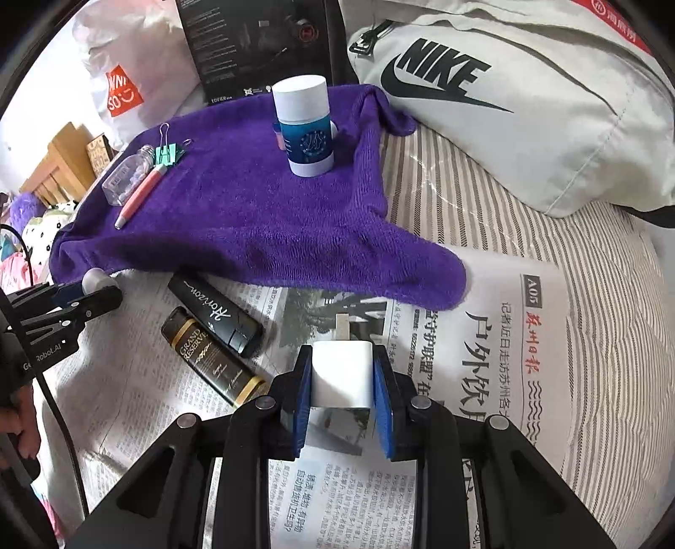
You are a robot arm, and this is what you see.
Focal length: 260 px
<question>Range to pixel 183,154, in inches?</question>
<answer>That's 9.2in.</answer>
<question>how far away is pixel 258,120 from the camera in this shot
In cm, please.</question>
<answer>23.4cm from the camera.</answer>
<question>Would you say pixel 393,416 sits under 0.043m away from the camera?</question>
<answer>no</answer>
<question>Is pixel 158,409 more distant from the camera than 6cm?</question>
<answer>yes</answer>
